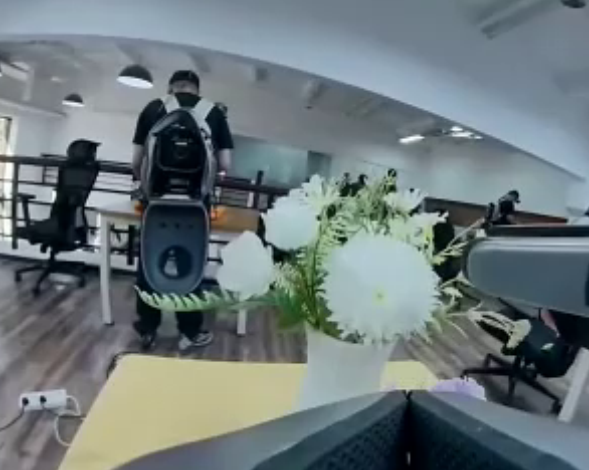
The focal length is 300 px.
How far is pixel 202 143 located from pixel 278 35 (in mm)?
2154

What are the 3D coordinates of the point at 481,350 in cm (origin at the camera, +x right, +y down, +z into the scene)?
(158.5, 105.3, 221.2)

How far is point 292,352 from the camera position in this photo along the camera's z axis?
208.5cm

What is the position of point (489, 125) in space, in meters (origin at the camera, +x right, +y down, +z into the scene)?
(2.568, -1.585, 3.450)

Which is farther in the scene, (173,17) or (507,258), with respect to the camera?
(173,17)

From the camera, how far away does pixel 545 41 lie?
2724 millimetres

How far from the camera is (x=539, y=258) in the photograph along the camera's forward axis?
0.103 metres

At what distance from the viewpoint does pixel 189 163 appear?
1647 mm

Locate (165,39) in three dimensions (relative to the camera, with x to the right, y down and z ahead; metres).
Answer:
(-1.391, -1.901, 2.868)

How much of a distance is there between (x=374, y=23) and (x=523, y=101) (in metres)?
2.559

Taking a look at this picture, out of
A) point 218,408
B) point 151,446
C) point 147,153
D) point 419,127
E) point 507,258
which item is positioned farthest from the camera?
point 419,127

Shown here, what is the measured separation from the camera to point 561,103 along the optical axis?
137.93 inches

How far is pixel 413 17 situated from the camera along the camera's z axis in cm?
310.6

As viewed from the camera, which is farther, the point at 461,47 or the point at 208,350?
the point at 461,47

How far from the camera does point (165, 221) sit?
164.8 cm

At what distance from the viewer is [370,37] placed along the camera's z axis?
3133 millimetres

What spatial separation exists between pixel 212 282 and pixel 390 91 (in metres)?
2.885

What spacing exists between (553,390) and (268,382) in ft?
7.783

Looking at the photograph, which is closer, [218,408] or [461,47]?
[218,408]

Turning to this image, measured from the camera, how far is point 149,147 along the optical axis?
158.1 cm

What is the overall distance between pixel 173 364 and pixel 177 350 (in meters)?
1.548

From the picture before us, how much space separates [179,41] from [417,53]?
2661 millimetres

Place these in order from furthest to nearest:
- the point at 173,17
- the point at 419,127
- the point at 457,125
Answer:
the point at 419,127
the point at 457,125
the point at 173,17
